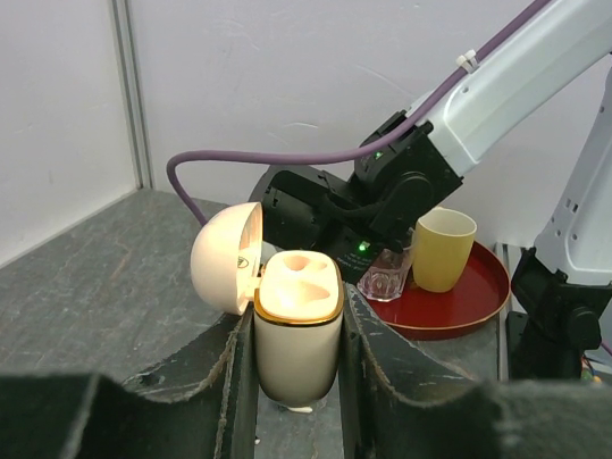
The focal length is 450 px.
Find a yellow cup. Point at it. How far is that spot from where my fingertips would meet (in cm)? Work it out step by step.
Where the fingertips would meet: pixel (301, 296), depth ≈ 14.9 cm
Yellow cup: pixel (444, 232), depth ≈ 63.3 cm
Forward = object depth − fingertip depth = 63.3 − 14.9 = 48.4 cm
Right of the fingertips ≈ 19.8 cm
Down from the fingertips ≈ -3.0 cm
Distance = √(forward² + right² + down²) = √(48.4² + 19.8² + (-3.0)²) = 52.4 cm
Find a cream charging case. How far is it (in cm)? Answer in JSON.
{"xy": [295, 294], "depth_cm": 11.4}
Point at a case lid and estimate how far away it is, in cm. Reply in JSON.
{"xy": [227, 244], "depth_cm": 10.6}
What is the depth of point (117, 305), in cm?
59.6
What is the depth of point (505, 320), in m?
0.591
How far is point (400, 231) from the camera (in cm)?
35.2
